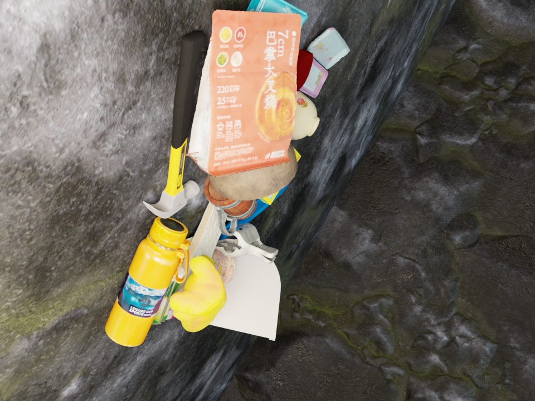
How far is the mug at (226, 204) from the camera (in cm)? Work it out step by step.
Edges: (203, 185), (254, 210)
Real size across the view ≈ 11.2 cm
Apparent size = √((254 - 203)² + (210 - 185)²) = 57 px
Focal length ≈ 510 px
Distance = focal length × real size / apparent size = 510 × 11.2 / 57 = 100.2 cm
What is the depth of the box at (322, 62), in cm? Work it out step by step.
Edges: (339, 33), (299, 89)
Real size across the view ≈ 15.9 cm
Apparent size = √((339 - 299)² + (89 - 33)²) = 69 px
Distance = focal length × real size / apparent size = 510 × 15.9 / 69 = 117.5 cm
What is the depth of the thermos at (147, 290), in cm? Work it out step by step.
Edges: (176, 220), (123, 346)
Real size across the view ≈ 23.9 cm
Apparent size = √((176 - 123)² + (346 - 220)²) = 137 px
Distance = focal length × real size / apparent size = 510 × 23.9 / 137 = 89.0 cm
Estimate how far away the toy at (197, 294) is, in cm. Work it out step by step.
Edges: (215, 267), (183, 327)
Real size across the view ≈ 13.3 cm
Apparent size = √((215 - 183)² + (327 - 267)²) = 68 px
Distance = focal length × real size / apparent size = 510 × 13.3 / 68 = 99.8 cm
